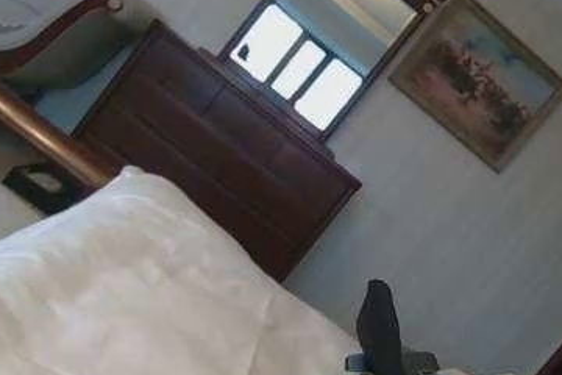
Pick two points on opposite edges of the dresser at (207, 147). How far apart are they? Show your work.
Physical size ≈ 113.1 cm
Edge pixels: (115, 79), (322, 232)
Size in pixels = √((322 - 115)² + (232 - 79)²) = 257 px
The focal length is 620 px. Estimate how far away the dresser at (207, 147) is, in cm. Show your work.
Distance = focal length × physical size / size in pixels = 620 × 113.1 / 257 = 272.8 cm
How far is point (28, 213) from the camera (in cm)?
120.3
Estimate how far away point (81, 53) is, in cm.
266.7
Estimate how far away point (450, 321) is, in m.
3.485
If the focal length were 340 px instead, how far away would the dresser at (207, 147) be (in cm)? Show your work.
Distance = focal length × physical size / size in pixels = 340 × 113.1 / 257 = 149.6 cm
